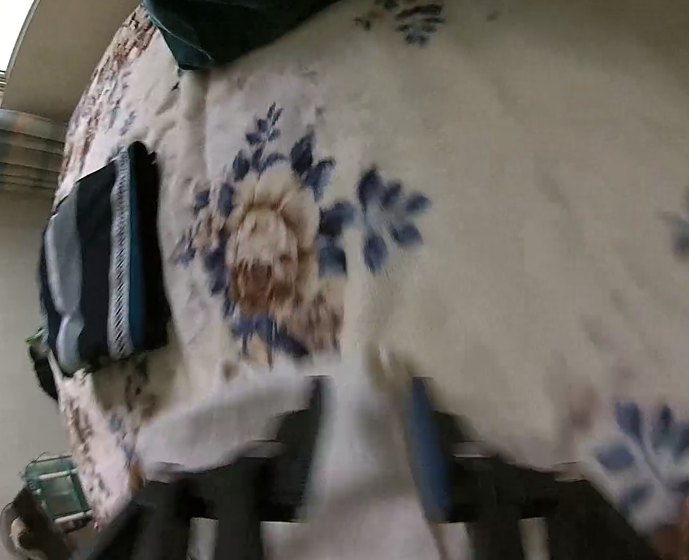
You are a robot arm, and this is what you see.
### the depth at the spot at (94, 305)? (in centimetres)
32

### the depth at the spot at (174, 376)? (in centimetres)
29

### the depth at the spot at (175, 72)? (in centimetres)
36

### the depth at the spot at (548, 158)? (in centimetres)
15

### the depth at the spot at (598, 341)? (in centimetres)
13

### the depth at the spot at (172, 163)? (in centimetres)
32

